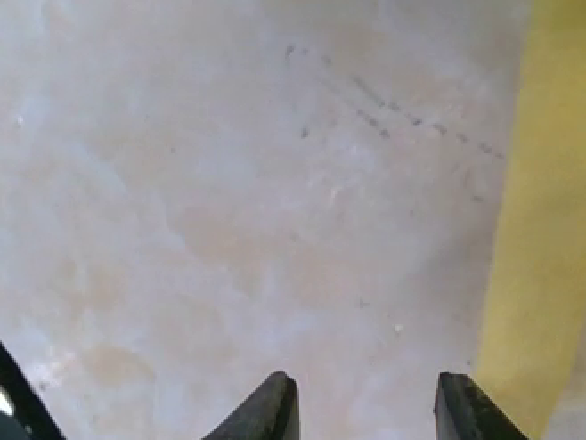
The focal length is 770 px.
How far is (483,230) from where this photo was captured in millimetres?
195

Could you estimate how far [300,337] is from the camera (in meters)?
0.216

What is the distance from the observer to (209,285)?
22.2 cm

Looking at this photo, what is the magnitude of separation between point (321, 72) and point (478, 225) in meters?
0.056

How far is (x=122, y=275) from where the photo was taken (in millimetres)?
230

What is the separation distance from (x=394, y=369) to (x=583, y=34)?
0.099m

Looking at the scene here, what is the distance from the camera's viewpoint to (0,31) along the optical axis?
0.229 metres

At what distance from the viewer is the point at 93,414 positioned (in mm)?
242

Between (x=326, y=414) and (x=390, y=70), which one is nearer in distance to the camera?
(x=390, y=70)

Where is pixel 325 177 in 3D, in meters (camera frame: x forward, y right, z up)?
(0.206, 0.009, 0.011)

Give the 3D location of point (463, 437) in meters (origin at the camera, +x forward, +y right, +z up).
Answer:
(0.103, 0.024, -0.030)

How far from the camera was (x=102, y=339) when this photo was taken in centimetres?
23.6

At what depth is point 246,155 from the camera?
212 millimetres

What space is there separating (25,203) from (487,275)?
135 millimetres

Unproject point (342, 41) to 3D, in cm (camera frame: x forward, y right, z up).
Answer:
(19.8, 1.3, 4.5)

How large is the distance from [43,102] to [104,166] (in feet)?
0.080

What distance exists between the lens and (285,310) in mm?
216

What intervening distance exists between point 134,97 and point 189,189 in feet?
0.094

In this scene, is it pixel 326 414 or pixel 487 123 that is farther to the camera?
pixel 326 414

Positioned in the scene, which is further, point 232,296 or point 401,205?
point 232,296

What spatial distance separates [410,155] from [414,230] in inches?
0.77
